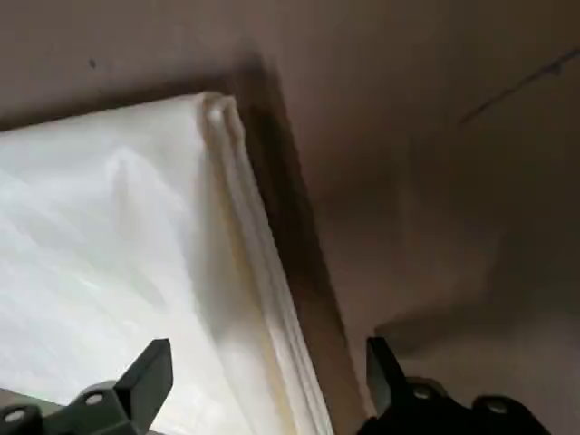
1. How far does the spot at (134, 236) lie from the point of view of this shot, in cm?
14.1 cm
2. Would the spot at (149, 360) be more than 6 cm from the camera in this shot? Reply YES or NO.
YES
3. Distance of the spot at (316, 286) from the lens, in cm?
14.0 cm
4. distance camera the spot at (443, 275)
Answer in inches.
4.6 in
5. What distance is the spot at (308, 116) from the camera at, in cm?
10.1 cm
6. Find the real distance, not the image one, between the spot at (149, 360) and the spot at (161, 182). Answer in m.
0.064 m
